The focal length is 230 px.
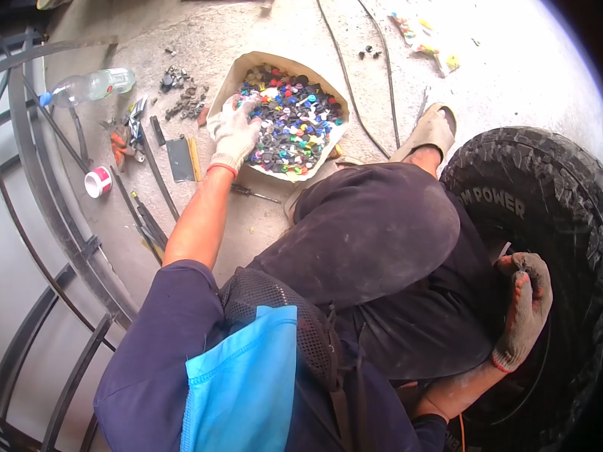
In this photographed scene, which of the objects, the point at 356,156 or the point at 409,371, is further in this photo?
the point at 356,156

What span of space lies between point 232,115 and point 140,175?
493 millimetres

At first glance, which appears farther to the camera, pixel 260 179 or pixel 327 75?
pixel 260 179

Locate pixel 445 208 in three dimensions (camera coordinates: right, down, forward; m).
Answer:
(0.158, -0.021, 0.216)

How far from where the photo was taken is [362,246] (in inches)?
9.43

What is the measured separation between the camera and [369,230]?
9.28 inches

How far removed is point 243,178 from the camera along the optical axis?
0.649 m

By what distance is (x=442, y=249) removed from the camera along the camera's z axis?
0.220 m

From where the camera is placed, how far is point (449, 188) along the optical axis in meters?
0.449

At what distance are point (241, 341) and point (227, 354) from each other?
0.058ft

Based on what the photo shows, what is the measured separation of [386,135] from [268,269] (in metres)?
0.465

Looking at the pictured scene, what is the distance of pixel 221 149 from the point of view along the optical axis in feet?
1.369

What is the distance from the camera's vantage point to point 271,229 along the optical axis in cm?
73.5

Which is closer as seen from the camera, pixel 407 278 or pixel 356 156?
pixel 407 278

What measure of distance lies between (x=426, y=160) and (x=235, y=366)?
1.858ft

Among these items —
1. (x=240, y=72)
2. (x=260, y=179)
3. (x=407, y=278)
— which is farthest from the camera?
(x=260, y=179)

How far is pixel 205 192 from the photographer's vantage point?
1.214 ft

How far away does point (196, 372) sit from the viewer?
0.116m

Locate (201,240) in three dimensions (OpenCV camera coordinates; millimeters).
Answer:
(-157, 22, 337)

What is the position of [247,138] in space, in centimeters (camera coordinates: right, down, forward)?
(-10.4, -17.4, 42.6)

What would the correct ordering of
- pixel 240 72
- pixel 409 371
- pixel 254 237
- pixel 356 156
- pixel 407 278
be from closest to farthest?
pixel 407 278, pixel 409 371, pixel 240 72, pixel 356 156, pixel 254 237

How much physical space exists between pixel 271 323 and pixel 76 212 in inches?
46.84

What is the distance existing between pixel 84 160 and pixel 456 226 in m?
1.125
